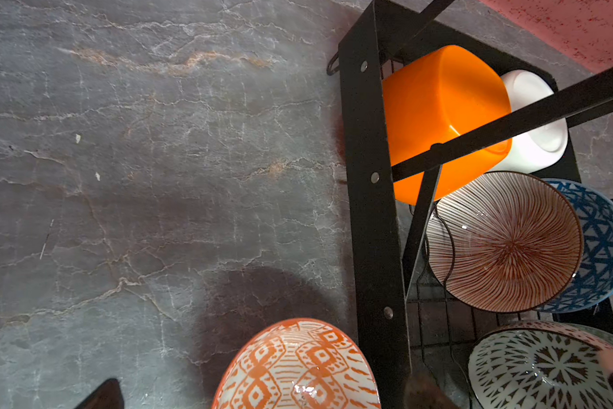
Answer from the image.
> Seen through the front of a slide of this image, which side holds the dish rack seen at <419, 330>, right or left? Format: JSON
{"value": "right"}
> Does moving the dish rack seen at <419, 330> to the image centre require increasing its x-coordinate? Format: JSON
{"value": "no"}
